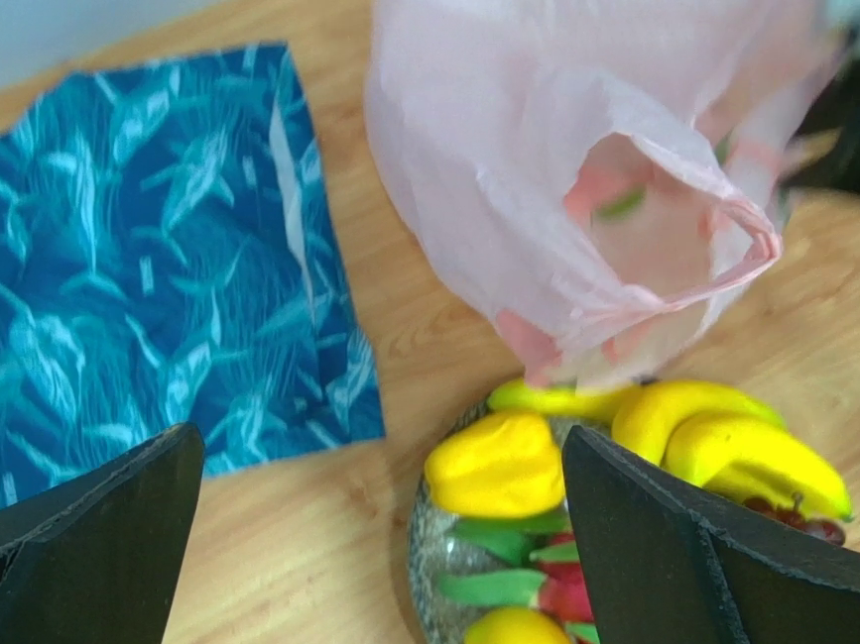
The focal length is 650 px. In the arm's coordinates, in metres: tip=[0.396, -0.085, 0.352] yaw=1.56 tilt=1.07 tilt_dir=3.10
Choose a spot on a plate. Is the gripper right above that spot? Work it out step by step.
Plate: at (420, 542)
Spot straight below the gripper: (359, 476)
Gap right in the image ≈ 0.045 m
Gap up in the image ≈ -0.047 m
Image right, in the arm's axes = (cos(yaw), sin(yaw)) = (cos(1.56), sin(1.56)) = (0.011, 1.000)
Image up, in the arm's axes = (-sin(yaw), cos(yaw)) = (-1.000, 0.011)
Move = gap right * image right + gap up * image up = 0.045 * (0.011, 1.000) + (-0.047) * (-1.000, 0.011) = (0.047, 0.044) m
New position = tip + move = (0.396, -0.085) + (0.047, 0.044) = (0.443, -0.041) m
Length of the move = sqrt(0.047^2 + 0.044^2) = 0.064 m
Lined up (within 0.02 m)? 0.064 >= 0.02, so no
